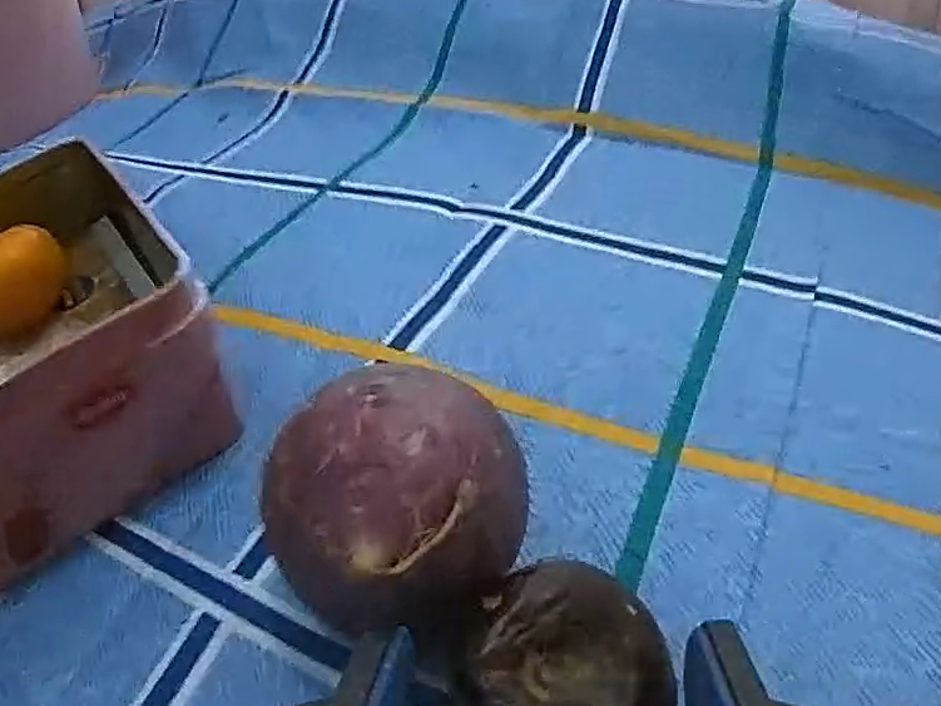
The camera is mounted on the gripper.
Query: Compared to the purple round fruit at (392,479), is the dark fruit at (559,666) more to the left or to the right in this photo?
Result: right
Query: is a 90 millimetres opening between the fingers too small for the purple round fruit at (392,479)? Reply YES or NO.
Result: NO
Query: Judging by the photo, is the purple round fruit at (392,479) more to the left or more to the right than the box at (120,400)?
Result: right
